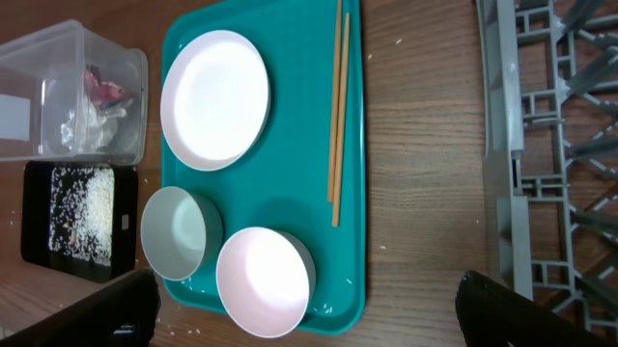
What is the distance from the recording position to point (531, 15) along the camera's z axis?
266 mm

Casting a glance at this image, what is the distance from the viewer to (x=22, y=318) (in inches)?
25.80

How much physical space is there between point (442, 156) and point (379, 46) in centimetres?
13.7

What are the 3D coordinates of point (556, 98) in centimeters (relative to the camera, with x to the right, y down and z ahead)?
(20.5, -6.0, 25.4)

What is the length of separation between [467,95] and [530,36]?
67 mm

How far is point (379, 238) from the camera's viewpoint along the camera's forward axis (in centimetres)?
33.5

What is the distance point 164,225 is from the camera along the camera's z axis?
1.463ft

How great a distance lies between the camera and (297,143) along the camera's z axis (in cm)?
37.8

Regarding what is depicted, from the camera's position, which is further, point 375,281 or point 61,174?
point 61,174

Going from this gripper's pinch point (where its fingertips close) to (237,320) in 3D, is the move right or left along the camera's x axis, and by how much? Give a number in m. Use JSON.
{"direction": "left", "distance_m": 0.078}

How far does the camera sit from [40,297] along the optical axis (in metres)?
0.63

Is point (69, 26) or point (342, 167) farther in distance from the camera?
point (69, 26)

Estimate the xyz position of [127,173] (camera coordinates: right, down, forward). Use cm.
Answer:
(-28.2, 0.2, 49.3)

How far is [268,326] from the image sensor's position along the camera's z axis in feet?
1.13

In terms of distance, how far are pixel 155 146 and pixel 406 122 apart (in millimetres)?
377

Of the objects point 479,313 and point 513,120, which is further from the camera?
point 513,120

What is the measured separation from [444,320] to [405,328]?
0.133ft

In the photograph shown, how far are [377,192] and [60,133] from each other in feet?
2.04

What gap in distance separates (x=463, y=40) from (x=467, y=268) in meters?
0.22

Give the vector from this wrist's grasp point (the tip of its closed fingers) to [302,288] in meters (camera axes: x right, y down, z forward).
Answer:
(-0.004, 0.097, 0.257)

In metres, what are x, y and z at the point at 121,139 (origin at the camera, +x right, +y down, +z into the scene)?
(-0.279, -0.049, 0.469)

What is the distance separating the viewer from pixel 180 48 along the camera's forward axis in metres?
0.47

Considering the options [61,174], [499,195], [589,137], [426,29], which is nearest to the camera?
[499,195]

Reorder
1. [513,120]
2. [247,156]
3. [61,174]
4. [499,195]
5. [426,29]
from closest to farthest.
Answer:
[513,120] < [499,195] < [426,29] < [247,156] < [61,174]

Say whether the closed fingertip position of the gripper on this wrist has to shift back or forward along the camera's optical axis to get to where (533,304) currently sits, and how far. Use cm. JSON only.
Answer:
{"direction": "back", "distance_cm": 2.4}

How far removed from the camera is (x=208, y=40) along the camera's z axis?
16.51 inches

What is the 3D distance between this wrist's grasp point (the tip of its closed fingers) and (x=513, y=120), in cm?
17.9
